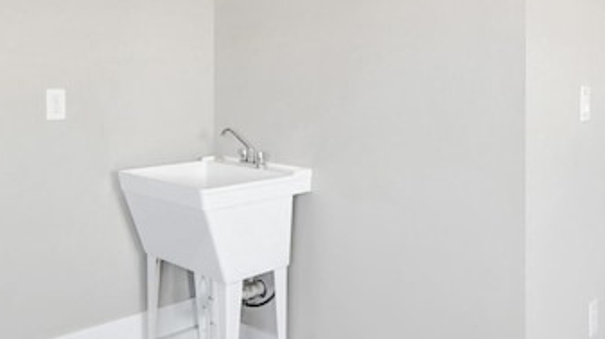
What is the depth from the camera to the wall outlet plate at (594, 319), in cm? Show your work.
Opposite edges: (593, 300), (593, 336)
Physical size parallel to the image plane ~ 12.6 cm
Size in the image = 336 - 300 = 36 px
Focal length ~ 610 px
Depth = focal length * physical size / size in the image = 610 * 12.6 / 36 = 213.5 cm
